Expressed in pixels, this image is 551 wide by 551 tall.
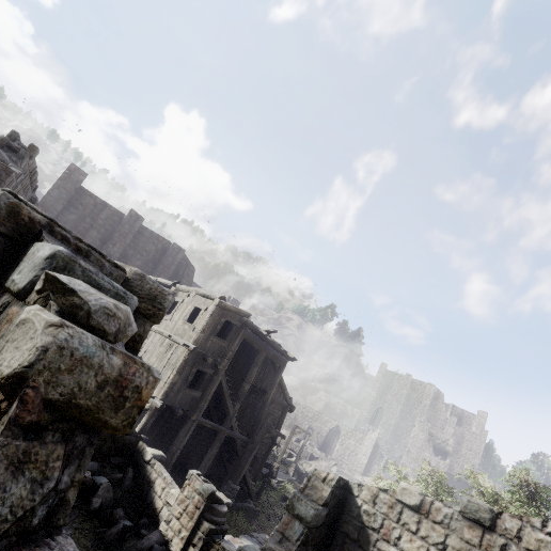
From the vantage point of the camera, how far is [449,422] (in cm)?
5668

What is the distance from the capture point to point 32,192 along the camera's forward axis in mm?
16388

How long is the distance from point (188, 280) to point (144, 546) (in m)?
24.0

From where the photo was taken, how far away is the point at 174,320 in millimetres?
18680

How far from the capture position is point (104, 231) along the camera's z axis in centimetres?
2860

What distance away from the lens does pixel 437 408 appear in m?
58.6

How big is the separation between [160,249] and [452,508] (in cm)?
2860

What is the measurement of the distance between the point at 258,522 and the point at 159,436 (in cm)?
723

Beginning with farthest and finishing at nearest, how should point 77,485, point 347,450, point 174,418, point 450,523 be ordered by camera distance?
1. point 347,450
2. point 174,418
3. point 450,523
4. point 77,485

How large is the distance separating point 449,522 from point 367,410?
5935 centimetres

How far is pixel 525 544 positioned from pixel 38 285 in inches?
386

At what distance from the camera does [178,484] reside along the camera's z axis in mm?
17037

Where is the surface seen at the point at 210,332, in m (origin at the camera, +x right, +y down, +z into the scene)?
(-3.22, 2.99, 17.36)

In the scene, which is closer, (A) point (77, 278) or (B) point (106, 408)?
(B) point (106, 408)

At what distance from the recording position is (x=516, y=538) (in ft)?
21.8

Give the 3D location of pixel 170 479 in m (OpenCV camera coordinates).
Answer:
(-4.02, 7.93, 12.85)

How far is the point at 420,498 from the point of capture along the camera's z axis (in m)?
7.92

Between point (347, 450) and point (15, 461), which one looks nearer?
point (15, 461)

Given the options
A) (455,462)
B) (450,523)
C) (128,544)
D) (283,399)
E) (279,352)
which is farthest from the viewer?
(455,462)

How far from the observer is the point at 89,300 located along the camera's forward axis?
2339mm

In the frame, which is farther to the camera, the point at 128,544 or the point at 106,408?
the point at 128,544

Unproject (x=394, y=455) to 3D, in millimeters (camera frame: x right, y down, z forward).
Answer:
(19914, 30197, 53799)

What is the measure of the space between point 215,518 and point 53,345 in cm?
1166
